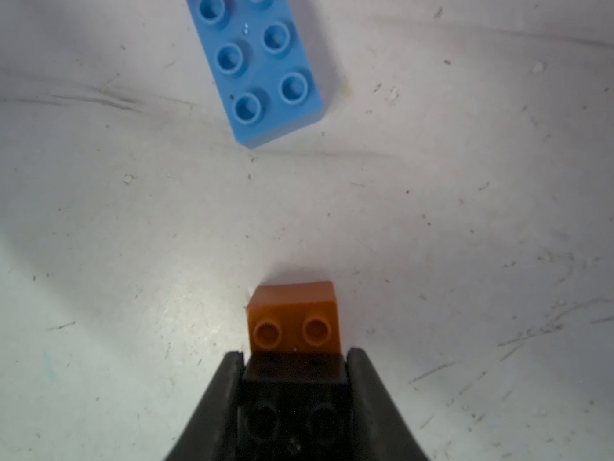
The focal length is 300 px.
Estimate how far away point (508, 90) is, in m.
0.112
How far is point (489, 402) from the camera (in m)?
0.118
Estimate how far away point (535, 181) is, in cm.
11.3
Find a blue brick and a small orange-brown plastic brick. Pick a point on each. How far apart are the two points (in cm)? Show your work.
Blue brick: pixel (242, 16), depth ≈ 9.7 cm
Small orange-brown plastic brick: pixel (292, 313), depth ≈ 10.1 cm
Offset across the image ≈ 9.3 cm
Depth offset = 10.1 - 9.7 = 0.4 cm
Total distance = √(offset across the image² + depth offset²) = √(9.3² + 0.4²) = 9.3 cm
